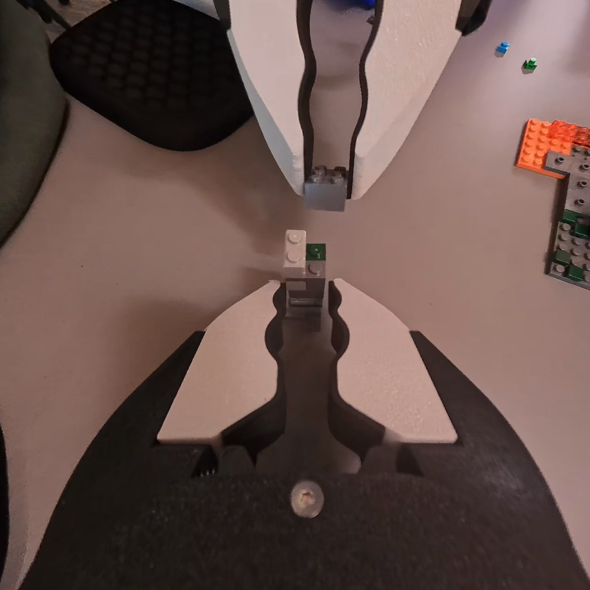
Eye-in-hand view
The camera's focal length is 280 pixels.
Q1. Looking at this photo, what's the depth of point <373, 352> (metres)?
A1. 0.084 m

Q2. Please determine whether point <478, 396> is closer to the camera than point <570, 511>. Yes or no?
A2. yes

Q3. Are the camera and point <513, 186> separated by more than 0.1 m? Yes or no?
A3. yes

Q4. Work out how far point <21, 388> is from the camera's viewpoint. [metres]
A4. 0.160 m

